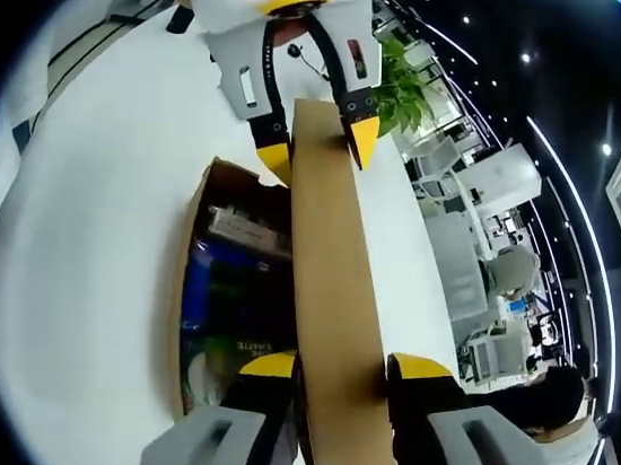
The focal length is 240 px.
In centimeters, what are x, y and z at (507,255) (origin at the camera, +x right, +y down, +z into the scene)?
(181.3, 18.3, 164.0)

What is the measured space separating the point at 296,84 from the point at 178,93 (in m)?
0.420

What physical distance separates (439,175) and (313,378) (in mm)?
2353

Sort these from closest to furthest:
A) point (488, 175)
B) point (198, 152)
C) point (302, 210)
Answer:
point (302, 210) → point (198, 152) → point (488, 175)

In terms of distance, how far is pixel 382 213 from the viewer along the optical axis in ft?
2.160

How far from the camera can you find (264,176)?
41.1cm

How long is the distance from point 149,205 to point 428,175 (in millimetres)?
2283

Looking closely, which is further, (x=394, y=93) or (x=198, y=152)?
(x=394, y=93)

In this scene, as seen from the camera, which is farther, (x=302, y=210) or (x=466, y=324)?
(x=466, y=324)

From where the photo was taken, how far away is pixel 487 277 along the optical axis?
1.749m

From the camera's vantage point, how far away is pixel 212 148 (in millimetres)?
358

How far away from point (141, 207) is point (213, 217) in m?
0.111

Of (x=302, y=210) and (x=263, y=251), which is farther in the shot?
(x=263, y=251)

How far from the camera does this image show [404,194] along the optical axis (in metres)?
0.861

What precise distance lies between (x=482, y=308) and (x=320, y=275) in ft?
2.964

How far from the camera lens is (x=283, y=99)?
22.16 inches

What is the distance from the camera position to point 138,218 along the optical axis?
0.788 feet

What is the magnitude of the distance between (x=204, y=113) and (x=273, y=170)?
1.069 ft

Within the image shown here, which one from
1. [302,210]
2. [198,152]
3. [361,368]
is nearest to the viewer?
[361,368]

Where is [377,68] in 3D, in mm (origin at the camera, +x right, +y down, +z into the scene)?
(39, -104, 119)

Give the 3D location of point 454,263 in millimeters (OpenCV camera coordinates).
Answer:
(577, 119, 827)

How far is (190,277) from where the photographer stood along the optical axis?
0.210 meters

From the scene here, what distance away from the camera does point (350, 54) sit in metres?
0.113
